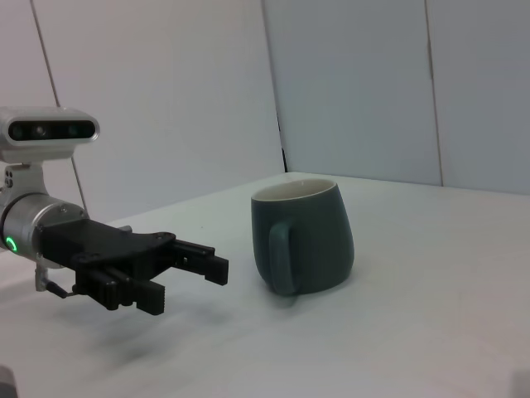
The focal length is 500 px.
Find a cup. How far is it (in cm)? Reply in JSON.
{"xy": [302, 240], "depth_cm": 43.8}
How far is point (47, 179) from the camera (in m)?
0.805
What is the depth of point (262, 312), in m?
0.426
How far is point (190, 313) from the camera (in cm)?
44.8
